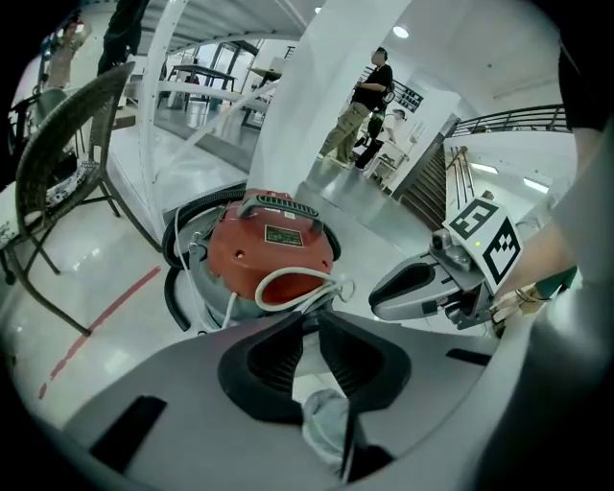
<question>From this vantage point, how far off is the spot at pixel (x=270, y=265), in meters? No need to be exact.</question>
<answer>0.17 meters</answer>
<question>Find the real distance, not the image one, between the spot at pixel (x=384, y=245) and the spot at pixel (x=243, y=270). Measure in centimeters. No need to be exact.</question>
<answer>81 centimeters</answer>
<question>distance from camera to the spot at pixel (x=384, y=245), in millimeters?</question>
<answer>788 millimeters</answer>
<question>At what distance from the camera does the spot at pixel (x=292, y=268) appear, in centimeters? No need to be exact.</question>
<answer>17 centimeters</answer>
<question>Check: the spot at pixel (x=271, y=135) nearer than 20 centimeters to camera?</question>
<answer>no</answer>
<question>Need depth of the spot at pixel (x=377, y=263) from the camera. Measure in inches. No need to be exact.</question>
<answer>31 inches</answer>
